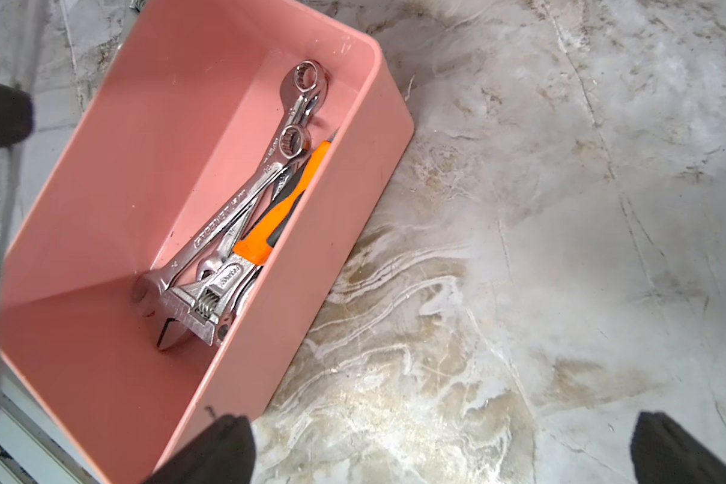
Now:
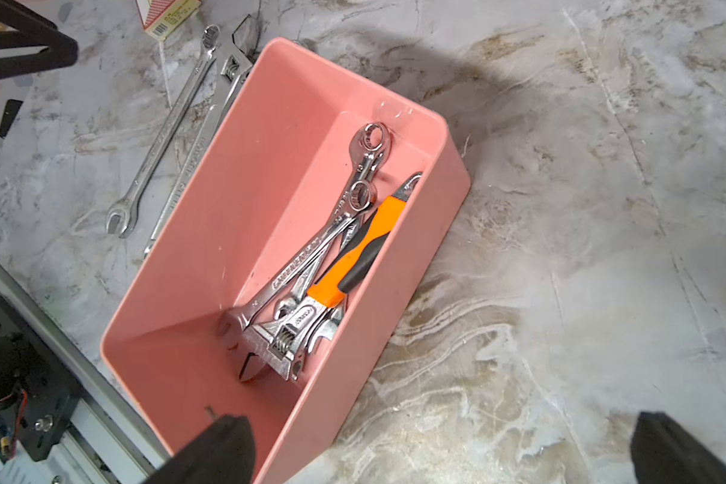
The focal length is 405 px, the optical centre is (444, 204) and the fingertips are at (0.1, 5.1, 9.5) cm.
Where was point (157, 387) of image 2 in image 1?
[50, 358]
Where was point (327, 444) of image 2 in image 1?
[259, 411]
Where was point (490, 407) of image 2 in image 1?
[434, 362]
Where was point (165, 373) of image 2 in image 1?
[63, 343]
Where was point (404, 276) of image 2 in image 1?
[339, 228]
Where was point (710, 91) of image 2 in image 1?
[662, 29]
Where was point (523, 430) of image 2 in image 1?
[468, 384]
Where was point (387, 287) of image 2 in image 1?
[316, 239]
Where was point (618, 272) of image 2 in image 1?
[567, 218]
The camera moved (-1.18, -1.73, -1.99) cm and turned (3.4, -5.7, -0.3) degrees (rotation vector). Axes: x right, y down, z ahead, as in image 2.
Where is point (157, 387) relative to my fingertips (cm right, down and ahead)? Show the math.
Same point in image 1: (50, 358)
Lens distortion: small
With the camera's turn undone = (50, 358) rotated by (-3.4, 5.7, 0.3) degrees = (113, 370)
Shift in x = 113 - 157 = -44 px
Pixels from centre = 113 - 444 = -331 px
Depth = (focal length * move right - pixels from centre * move ahead) / shift = (405 * (-1.18) - (-331) * (-1.99)) / (-44) = (-477.9 - 658.69) / (-44) = -1136.59 / (-44) = 25.8 cm
Right of the camera ~ -18.4 cm
Down from the camera ~ 10.9 cm
Offset = (right, down, depth) - fingertips = (-18.4, 10.9, 25.8) - (0.1, 5.1, 9.5) = (-18.5, 5.8, 16.3) cm
Between the fingers? no
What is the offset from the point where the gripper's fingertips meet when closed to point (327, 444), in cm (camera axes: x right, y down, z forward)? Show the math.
Same point in image 1: (259, 411)
Lens distortion: small
With the camera's turn undone = (259, 411) rotated by (-3.4, 5.7, 0.3) degrees = (300, 432)
Shift in x = 300 - 327 = -27 px
Pixels from centre = 300 - 444 = -144 px
Depth = (focal length * move right - pixels from centre * move ahead) / shift = (405 * (-1.18) - (-144) * (-1.99)) / (-27) = (-477.9 - 286.56) / (-27) = -764.46 / (-27) = 28.3 cm
Right of the camera ~ -8.2 cm
Down from the camera ~ 15.7 cm
Offset = (right, down, depth) - fingertips = (-8.2, 15.7, 28.3) - (0.1, 5.1, 9.5) = (-8.3, 10.6, 18.8) cm
Between the fingers? no
